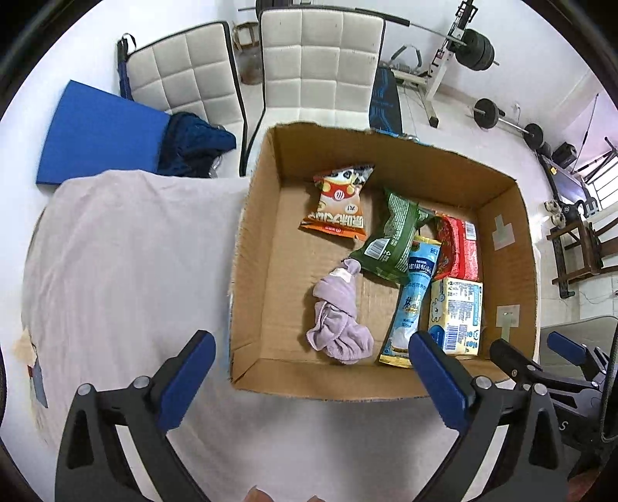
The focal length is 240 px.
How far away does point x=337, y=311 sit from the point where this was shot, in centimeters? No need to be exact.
Estimated at 23 cm.
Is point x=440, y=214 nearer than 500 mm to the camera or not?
yes
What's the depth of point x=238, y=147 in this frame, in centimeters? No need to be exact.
Point x=238, y=147 sits about 68 cm away.
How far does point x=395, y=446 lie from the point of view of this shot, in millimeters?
Around 230 mm.
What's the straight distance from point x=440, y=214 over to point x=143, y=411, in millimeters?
About 344 mm, straight-line.
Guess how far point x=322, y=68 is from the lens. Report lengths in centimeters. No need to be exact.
It's about 59 cm away.
